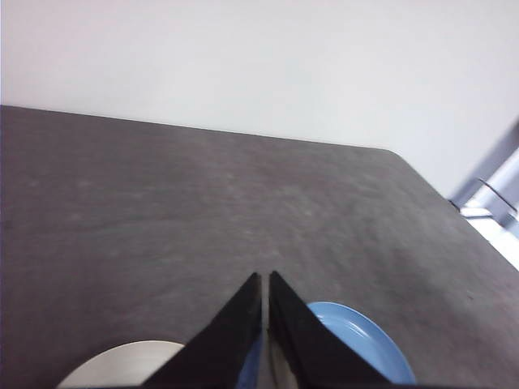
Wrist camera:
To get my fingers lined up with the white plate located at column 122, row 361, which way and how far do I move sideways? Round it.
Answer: Left: 15 centimeters.
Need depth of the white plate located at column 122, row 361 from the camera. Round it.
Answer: 38 centimeters.
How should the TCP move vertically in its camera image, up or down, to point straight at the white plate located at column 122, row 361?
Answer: Down.
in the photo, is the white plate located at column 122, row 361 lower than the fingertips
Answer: Yes.
